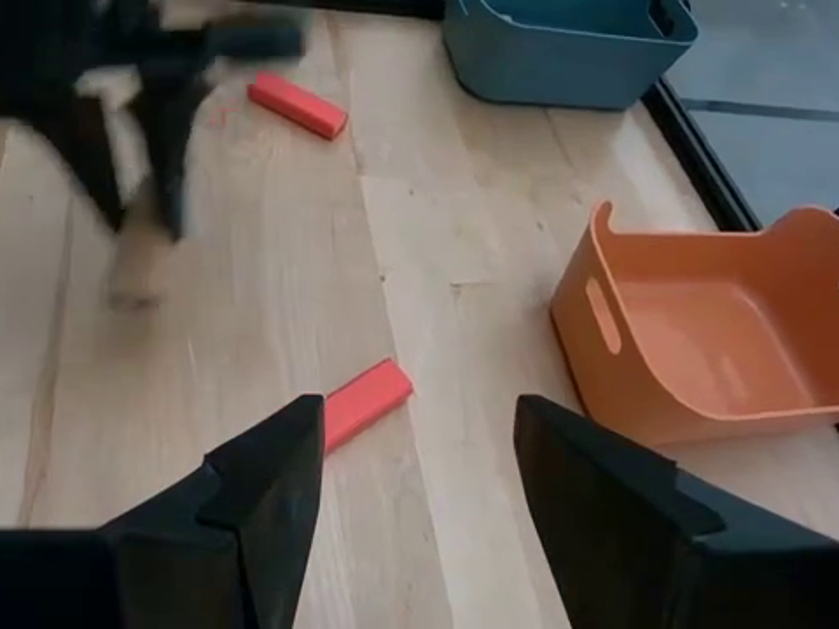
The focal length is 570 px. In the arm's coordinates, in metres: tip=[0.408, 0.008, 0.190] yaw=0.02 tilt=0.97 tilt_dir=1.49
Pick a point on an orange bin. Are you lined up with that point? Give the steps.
Orange bin: pixel (740, 332)
Where the gripper would land if lowered vertically: (336, 583)
Gap right in the picture ≈ 0.286 m
Gap up in the picture ≈ 0.173 m
Picture right, in the arm's axes = (cos(yaw), sin(yaw)) = (cos(0.02), sin(0.02)) = (1.000, 0.020)
Picture up, in the arm's axes = (-sin(yaw), cos(yaw)) = (-0.020, 1.000)
Move = gap right × picture right + gap up × picture up = 0.286 × (1.000, 0.020) + 0.173 × (-0.020, 1.000) = (0.283, 0.179) m
Goal = tip + move = (0.408, 0.008) + (0.283, 0.179) = (0.691, 0.187) m
Length of the move = √(0.283² + 0.179²) = 0.335 m
Lined up (within 0.02 m)? 0.335 ≥ 0.02, so no
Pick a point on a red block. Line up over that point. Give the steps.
Red block: pixel (277, 95)
Where the gripper would land if lowered vertically: (336, 583)
Gap right in the picture ≈ -0.060 m
Gap up in the picture ≈ 0.327 m
Picture right, in the arm's axes = (cos(yaw), sin(yaw)) = (cos(0.02), sin(0.02)) = (1.000, 0.020)
Picture up, in the arm's axes = (-sin(yaw), cos(yaw)) = (-0.020, 1.000)
Move = gap right × picture right + gap up × picture up = -0.060 × (1.000, 0.020) + 0.327 × (-0.020, 1.000) = (-0.067, 0.326) m
Goal = tip + move = (0.408, 0.008) + (-0.067, 0.326) = (0.341, 0.334) m
Length of the move = √((-0.067)² + 0.326²) = 0.333 m
Lined up to begin with (within 0.02 m)? 0.333 ≥ 0.02, so no
